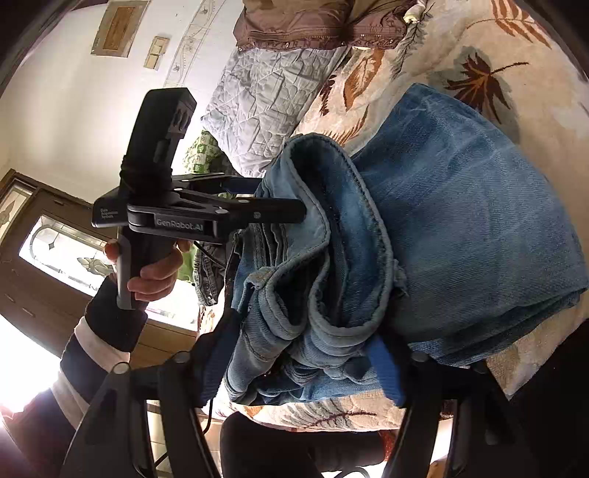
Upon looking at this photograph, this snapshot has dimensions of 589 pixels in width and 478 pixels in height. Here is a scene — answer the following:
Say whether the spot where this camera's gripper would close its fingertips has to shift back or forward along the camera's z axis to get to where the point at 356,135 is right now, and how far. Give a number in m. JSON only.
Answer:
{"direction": "forward", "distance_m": 0.116}

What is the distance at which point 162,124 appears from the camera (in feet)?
0.374

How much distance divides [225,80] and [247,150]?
0.270 m

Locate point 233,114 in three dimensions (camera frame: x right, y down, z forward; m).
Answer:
(-0.187, -0.396, 0.547)

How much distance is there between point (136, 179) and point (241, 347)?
0.131m

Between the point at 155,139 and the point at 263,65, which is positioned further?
the point at 263,65

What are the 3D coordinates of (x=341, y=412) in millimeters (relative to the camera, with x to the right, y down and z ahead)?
(36, 135, 154)

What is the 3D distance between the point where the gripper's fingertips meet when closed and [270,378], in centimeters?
5.1

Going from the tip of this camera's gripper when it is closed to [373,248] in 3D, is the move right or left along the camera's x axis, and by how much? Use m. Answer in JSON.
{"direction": "right", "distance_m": 0.035}

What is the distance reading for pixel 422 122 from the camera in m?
0.112

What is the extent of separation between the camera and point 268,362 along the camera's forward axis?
0.113 meters

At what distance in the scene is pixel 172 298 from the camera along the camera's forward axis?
114.1 cm

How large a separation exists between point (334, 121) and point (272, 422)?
1.562 ft

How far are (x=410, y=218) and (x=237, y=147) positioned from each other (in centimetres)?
57.4

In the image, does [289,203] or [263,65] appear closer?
[289,203]

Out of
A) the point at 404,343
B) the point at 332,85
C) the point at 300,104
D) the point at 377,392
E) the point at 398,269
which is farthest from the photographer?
the point at 300,104

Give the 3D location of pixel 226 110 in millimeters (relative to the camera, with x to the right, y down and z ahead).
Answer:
(-219, -433, 568)

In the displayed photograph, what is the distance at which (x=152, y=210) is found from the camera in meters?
0.114

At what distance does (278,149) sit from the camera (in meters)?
0.559

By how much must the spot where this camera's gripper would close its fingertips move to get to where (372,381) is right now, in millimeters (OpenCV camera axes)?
(42, 39, -18)

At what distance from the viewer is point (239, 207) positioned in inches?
4.92

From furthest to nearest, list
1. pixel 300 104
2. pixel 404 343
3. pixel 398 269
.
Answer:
pixel 300 104, pixel 398 269, pixel 404 343

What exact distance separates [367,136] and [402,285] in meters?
0.187

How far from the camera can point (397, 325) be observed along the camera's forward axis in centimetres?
10.1

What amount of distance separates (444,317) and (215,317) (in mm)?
603

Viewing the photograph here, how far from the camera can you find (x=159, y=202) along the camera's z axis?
0.121 m

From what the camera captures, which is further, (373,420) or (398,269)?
(373,420)
